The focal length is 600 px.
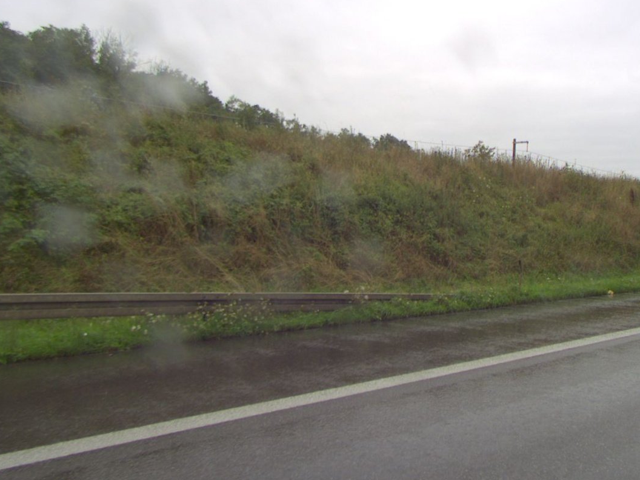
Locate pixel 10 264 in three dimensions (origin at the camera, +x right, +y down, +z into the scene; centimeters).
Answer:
(-543, 41, 1101)

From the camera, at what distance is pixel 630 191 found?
104 ft

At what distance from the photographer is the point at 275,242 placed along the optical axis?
14604mm

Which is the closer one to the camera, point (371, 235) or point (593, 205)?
point (371, 235)

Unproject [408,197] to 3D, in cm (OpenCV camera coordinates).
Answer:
(281, -129, 1886)

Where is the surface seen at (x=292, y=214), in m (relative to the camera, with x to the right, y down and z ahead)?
(-0.69, -0.63, 15.47)

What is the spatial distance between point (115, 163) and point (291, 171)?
5.14m

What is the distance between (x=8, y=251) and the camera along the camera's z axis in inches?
437

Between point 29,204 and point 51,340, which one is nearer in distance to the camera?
point 51,340

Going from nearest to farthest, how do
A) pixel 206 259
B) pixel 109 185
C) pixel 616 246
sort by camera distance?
pixel 206 259
pixel 109 185
pixel 616 246

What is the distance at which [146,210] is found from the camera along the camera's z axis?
1335 centimetres

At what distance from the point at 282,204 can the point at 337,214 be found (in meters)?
1.89

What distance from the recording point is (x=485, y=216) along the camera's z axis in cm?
2126

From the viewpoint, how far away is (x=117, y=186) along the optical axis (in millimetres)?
14582

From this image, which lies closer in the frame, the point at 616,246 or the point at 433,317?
the point at 433,317

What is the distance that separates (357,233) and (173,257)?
558cm

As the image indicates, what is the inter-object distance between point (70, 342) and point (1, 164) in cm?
640

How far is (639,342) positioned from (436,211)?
11.4 metres

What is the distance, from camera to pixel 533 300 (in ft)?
45.2

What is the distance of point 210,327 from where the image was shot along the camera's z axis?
8.93 m

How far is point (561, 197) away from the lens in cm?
2711

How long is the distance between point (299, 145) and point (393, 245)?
4.82 m

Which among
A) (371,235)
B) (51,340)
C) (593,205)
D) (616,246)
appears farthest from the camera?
(593,205)
